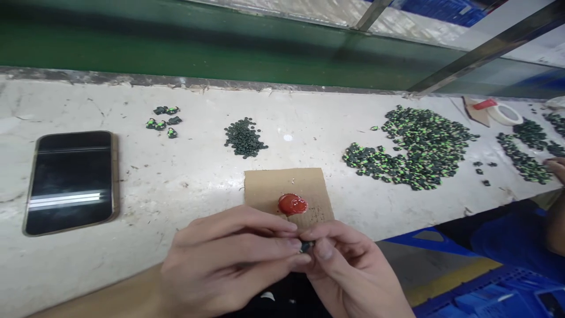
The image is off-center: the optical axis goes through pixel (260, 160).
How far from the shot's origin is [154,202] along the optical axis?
18.7 centimetres

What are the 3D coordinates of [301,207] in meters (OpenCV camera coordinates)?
(0.056, 0.086, 0.189)

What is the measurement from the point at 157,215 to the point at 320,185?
0.252 metres

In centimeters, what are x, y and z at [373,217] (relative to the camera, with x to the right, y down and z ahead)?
(19.4, 13.1, 23.8)

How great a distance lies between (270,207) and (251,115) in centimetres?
22.3

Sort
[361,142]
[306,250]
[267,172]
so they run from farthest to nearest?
[361,142]
[267,172]
[306,250]

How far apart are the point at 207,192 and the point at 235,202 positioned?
4.5 cm

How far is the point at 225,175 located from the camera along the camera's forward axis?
218mm

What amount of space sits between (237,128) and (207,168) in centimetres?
10.6

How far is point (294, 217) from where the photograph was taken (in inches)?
8.31

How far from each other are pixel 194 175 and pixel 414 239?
3.913 ft

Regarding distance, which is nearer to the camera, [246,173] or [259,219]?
[259,219]

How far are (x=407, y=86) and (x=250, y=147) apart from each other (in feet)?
2.077

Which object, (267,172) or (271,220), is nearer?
(271,220)

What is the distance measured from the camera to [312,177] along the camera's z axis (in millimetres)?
243

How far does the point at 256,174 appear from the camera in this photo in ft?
0.748

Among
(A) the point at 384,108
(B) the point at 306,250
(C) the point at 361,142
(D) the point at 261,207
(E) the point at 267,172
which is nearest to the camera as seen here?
(B) the point at 306,250

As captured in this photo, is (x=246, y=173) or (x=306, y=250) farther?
(x=246, y=173)

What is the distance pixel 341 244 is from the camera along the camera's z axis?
0.431ft

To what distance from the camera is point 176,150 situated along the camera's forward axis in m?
0.220

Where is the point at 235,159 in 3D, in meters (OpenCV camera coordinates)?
(-0.043, -0.001, 0.233)

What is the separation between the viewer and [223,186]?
0.696ft

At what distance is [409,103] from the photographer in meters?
0.396
